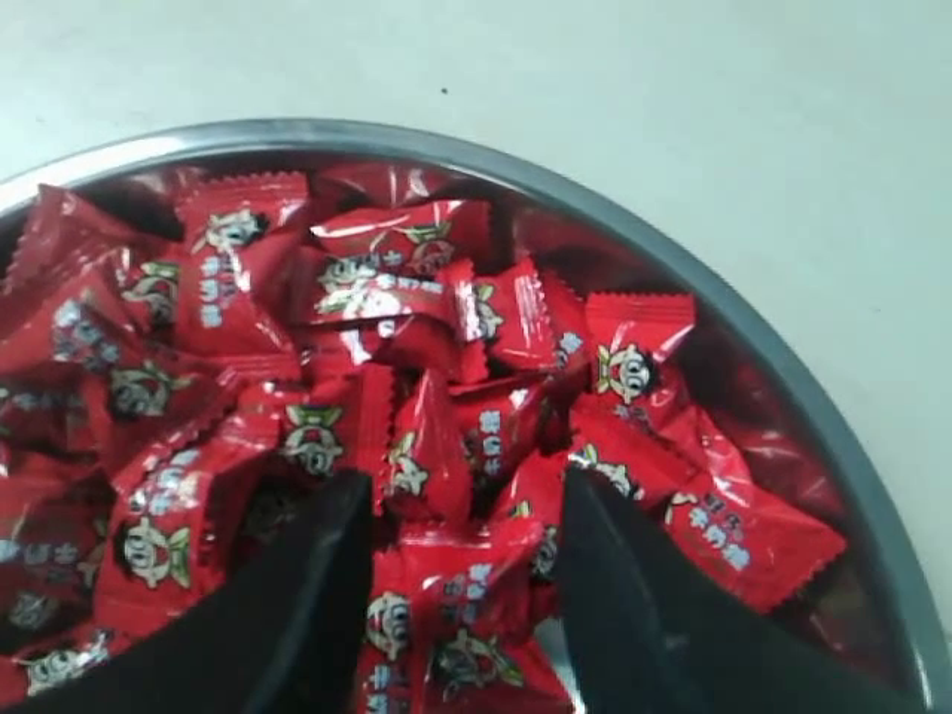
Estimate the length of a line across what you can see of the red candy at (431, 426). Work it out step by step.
Real size ≈ 3.0 cm
Endpoints: (422, 519), (437, 373)
Apparent size = √((437 − 422)² + (519 − 373)²) = 147 px
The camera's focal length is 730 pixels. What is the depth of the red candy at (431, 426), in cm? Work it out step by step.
Distance = focal length × real size / apparent size = 730 × 3.0 / 147 = 14.9 cm
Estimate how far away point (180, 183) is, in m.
0.161
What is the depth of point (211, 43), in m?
0.216
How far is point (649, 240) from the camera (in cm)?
16.1
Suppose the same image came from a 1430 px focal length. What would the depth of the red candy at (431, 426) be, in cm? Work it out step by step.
Distance = focal length × real size / apparent size = 1430 × 3.0 / 147 = 29.2 cm
